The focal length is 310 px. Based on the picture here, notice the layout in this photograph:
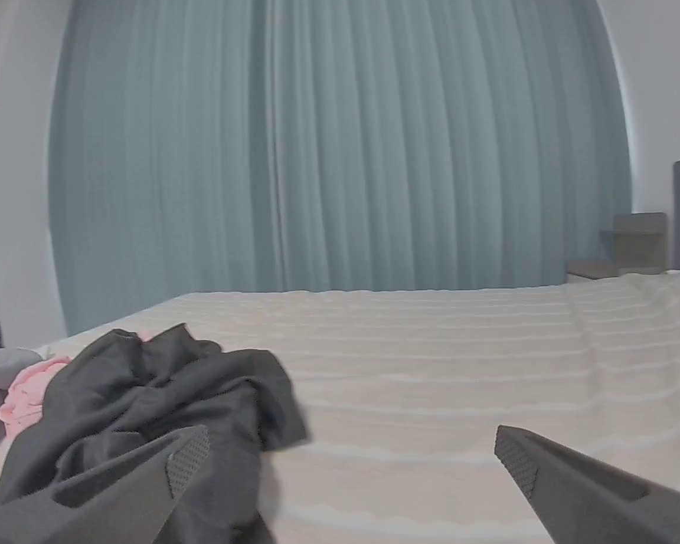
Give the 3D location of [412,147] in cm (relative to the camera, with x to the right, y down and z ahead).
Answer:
(30.7, -53.7, 123.9)

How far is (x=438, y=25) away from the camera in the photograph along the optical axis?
1.127 meters

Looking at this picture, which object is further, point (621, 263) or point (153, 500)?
point (621, 263)

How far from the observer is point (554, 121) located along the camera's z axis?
1119mm

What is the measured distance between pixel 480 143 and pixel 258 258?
3.660 feet

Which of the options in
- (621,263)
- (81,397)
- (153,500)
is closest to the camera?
(153,500)

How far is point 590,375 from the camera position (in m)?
0.312

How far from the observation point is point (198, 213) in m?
1.427

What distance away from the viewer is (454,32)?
1.122 metres

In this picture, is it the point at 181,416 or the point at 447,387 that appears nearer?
the point at 181,416

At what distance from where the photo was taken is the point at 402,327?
2.005ft

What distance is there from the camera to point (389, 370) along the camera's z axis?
1.381ft

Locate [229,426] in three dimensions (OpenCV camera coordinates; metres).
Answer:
(-0.086, 0.119, 0.214)

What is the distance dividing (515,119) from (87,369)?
5.093ft

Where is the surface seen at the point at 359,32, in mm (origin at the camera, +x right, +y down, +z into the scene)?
(82, -1098, 1188)

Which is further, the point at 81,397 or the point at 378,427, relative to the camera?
the point at 378,427

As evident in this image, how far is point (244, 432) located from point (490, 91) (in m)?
1.502

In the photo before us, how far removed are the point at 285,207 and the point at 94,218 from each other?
4.077 ft

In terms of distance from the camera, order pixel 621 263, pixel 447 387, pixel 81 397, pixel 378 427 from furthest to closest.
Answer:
1. pixel 621 263
2. pixel 447 387
3. pixel 378 427
4. pixel 81 397

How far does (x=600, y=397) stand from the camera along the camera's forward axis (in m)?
0.261

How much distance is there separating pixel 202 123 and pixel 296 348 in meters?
1.340

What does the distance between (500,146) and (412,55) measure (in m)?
0.564

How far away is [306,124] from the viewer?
127.9 cm
